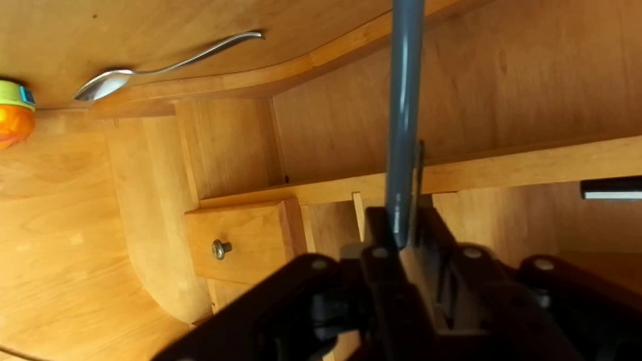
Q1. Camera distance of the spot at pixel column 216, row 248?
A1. 44.1 cm

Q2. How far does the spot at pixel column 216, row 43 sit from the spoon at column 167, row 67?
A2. 5.8 cm

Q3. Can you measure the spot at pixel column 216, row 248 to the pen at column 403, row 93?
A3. 34.4 cm

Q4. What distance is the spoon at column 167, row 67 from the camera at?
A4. 41.8 cm

